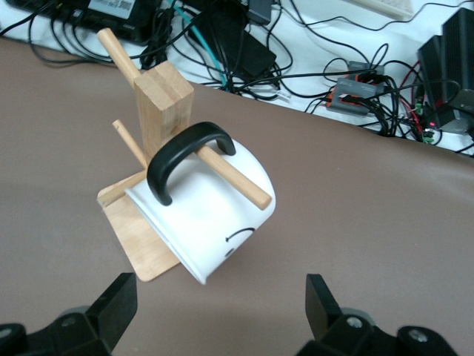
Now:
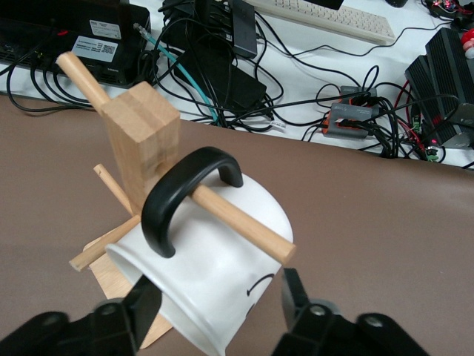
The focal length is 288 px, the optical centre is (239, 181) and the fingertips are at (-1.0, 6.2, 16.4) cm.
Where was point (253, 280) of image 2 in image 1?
[233, 230]
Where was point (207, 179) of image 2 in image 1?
[208, 144]
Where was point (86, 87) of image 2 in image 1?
[121, 62]
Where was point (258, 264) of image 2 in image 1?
[240, 217]
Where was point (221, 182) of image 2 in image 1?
[218, 148]
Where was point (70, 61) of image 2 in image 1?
[107, 36]
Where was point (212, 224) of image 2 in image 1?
[212, 177]
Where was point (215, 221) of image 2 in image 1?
[214, 175]
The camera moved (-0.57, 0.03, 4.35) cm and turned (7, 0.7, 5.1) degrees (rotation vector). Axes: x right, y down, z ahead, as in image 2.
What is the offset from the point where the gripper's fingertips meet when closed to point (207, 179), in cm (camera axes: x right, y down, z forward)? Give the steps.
Match in image 1: (208, 144)
Lens distortion: small
Corrected for the turn = (208, 144) rotated by (-7, -0.7, -5.1) degrees = (203, 182)
Shift in x = 203 - 207 = -4 px, too small to triangulate
Depth by eye ≈ 15.6 cm
Right of the camera = (x - centre x) · depth / focal length = (207 - 239) · 15.6 / 288 = -1.7 cm
Down from the camera = (y - centre y) · depth / focal length = (179 - 181) · 15.6 / 288 = -0.1 cm
Offset = (right, down, depth) - fingertips = (-1.7, -0.1, 15.6) - (-1.0, 6.2, 16.4) = (-0.7, -6.3, -0.8) cm
Is that point where the fingertips would close? no
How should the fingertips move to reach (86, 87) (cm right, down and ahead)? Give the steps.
Match in image 1: (121, 62)
Lens distortion: small
Corrected for the turn = (121, 62) rotated by (-7, -0.7, -5.1) degrees = (113, 111)
Shift in x = 113 - 86 = 27 px
Pixels from centre = 113 - 239 = -126 px
Depth = (focal length · move right - pixels from centre · move ahead) / shift = (288 · (-0.57) - (-126) · 4.35) / 27 = (-164.16 - (-548.1)) / 27 = 383.94 / 27 = 14.2 cm
Right of the camera = (x - centre x) · depth / focal length = (86 - 239) · 14.2 / 288 = -7.5 cm
Down from the camera = (y - centre y) · depth / focal length = (87 - 181) · 14.2 / 288 = -4.6 cm
Offset = (right, down, depth) - fingertips = (-7.5, -4.6, 14.2) - (-1.0, 6.2, 16.4) = (-6.5, -10.8, -2.2) cm
Is that point where the fingertips would close? no
